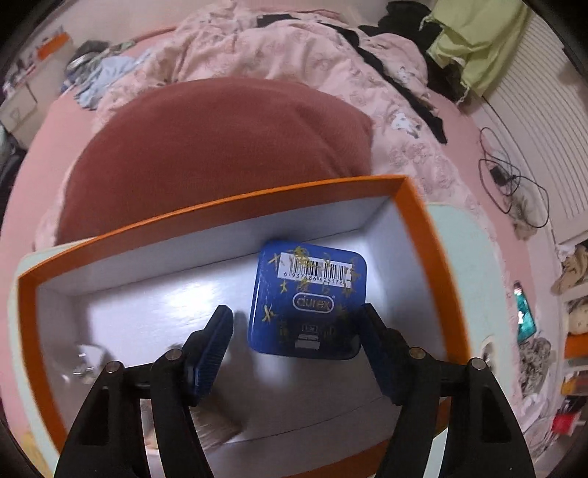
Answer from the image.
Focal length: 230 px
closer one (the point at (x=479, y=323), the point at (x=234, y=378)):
The point at (x=234, y=378)
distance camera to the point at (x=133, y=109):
13.6 cm
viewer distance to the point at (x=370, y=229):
12.9 cm
